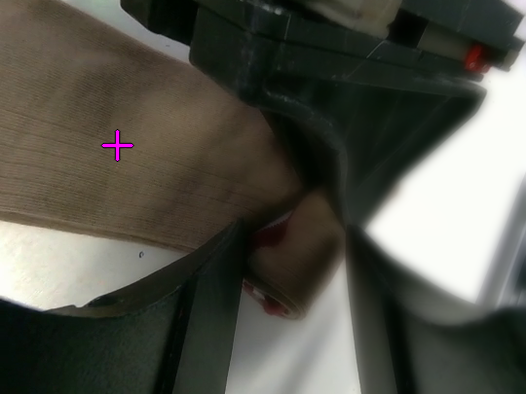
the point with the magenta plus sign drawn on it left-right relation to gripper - Left.
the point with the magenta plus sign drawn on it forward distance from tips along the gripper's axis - 0.025 m.
